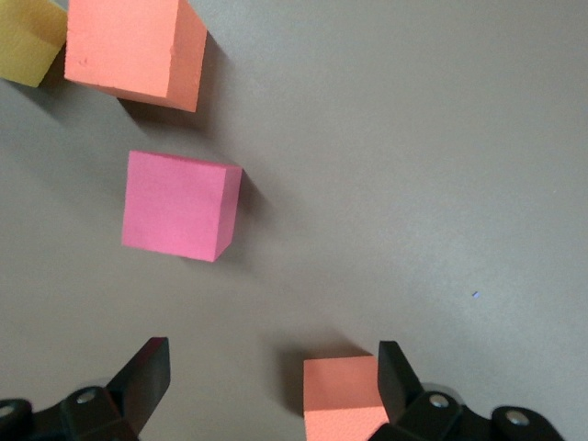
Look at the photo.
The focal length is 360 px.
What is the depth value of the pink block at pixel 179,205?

216 mm.

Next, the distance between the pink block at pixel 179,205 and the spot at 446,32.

220 mm.

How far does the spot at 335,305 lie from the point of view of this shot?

288 mm.

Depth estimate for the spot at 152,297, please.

291 mm.

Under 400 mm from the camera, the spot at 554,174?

Yes.

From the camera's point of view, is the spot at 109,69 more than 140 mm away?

Yes.

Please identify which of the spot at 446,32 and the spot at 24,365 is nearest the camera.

The spot at 446,32.

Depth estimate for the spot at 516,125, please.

261 mm.

